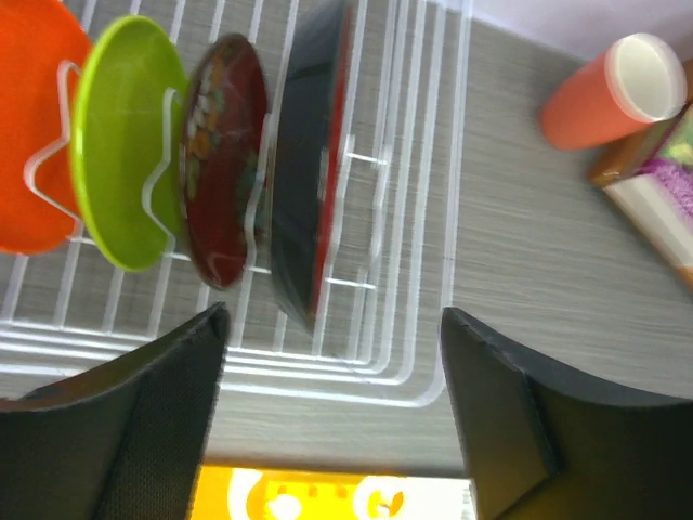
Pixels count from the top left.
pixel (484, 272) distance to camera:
16 inches.
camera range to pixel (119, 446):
3 inches.
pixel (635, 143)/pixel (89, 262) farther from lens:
Pixel (635, 143).
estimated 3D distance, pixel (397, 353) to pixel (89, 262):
10 inches.
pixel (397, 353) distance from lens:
15 inches.
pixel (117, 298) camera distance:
12 inches.
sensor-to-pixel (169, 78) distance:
11 inches.
